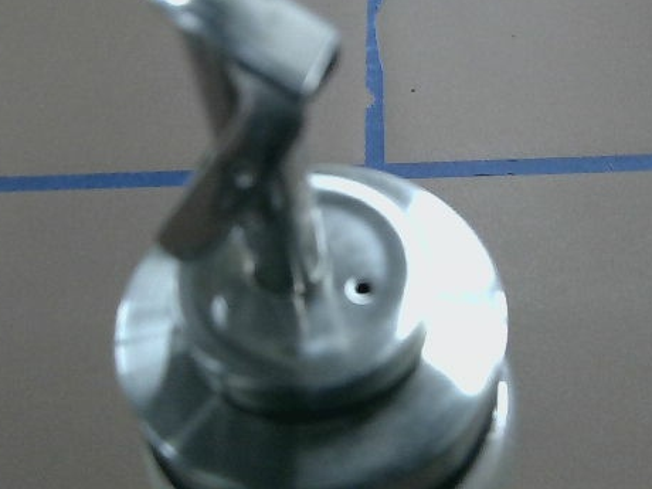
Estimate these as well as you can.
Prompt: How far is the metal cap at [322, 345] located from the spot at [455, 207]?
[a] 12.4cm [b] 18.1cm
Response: [b] 18.1cm

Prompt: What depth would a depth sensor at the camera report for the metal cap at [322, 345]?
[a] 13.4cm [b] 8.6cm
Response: [a] 13.4cm

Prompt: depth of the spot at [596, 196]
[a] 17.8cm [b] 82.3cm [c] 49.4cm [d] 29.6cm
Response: [d] 29.6cm

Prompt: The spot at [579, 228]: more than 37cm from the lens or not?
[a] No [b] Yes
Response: [a] No

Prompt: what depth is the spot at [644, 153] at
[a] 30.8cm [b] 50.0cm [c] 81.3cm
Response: [a] 30.8cm

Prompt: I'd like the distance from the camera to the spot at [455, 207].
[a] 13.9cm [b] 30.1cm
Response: [b] 30.1cm

